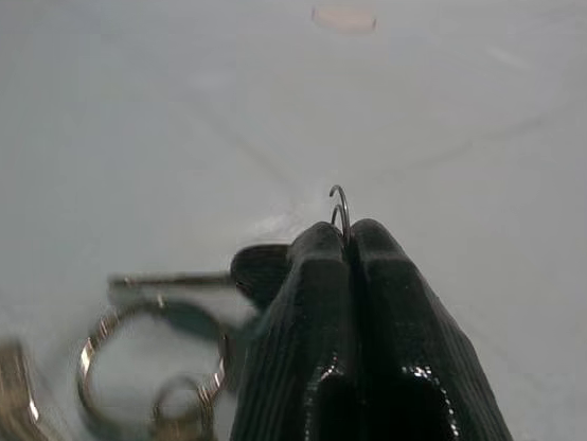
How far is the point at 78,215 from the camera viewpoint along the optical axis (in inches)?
6.30

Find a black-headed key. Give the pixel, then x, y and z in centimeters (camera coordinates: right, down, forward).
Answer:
(243,275), at (-1.7, 1.8, 14.4)

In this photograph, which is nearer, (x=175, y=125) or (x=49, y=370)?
(x=49, y=370)

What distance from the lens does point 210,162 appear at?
19.0cm

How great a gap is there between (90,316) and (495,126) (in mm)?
219

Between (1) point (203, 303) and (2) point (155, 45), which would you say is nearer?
(1) point (203, 303)

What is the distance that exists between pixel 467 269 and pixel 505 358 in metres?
0.035

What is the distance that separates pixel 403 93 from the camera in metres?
0.252

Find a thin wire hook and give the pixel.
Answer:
(338, 205)

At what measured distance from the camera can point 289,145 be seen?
0.205 metres

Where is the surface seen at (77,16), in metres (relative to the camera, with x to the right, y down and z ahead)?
(-0.143, -0.135, 0.285)

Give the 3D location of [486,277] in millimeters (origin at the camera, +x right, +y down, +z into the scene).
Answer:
(71, 21, 156)

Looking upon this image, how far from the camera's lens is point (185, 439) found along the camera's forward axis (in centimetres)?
10.8

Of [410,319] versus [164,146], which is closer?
[410,319]

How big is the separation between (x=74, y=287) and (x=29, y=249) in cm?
2.5

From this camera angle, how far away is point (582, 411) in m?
0.123

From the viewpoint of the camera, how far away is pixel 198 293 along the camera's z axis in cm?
13.8

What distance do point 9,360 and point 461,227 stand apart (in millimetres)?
160

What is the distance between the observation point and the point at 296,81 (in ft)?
0.824
